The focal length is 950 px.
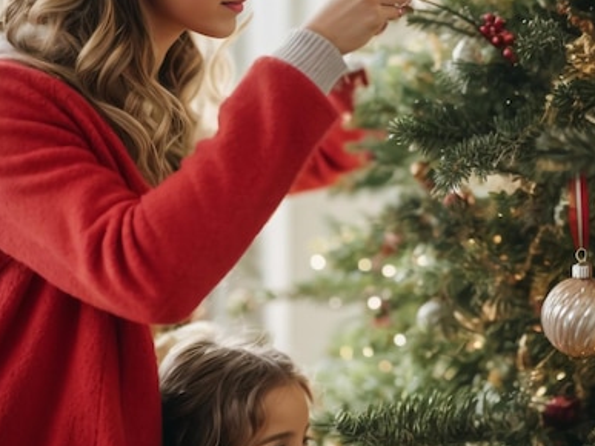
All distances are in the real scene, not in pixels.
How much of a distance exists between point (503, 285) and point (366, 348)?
740 millimetres

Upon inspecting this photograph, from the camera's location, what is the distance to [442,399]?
1129 millimetres

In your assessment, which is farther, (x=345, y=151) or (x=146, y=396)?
(x=345, y=151)

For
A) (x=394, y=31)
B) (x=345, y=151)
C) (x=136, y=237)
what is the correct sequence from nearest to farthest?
(x=136, y=237) < (x=345, y=151) < (x=394, y=31)

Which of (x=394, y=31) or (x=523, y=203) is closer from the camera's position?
(x=523, y=203)

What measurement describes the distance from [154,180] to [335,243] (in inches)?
40.1

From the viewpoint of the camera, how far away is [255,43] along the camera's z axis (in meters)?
2.67

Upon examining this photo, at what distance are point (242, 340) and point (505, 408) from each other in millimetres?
428

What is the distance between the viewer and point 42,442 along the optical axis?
3.55ft

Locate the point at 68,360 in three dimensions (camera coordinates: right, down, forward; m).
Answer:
(-0.26, 0.16, 1.09)

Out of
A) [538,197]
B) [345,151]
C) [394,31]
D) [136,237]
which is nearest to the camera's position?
[136,237]

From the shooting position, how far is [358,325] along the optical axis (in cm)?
228

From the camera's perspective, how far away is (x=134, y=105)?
118cm

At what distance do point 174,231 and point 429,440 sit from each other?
1.27 feet

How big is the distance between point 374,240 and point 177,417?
0.65 metres

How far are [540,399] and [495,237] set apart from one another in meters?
0.21

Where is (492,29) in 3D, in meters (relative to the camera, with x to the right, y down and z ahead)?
(0.23, -0.22, 1.09)

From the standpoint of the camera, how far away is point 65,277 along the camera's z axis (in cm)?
100

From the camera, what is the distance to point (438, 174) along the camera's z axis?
96 cm

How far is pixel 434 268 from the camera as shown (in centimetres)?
142

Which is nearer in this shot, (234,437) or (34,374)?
(34,374)

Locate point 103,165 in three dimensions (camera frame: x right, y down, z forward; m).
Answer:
(-0.22, -0.07, 1.07)

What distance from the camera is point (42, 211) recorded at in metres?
0.98
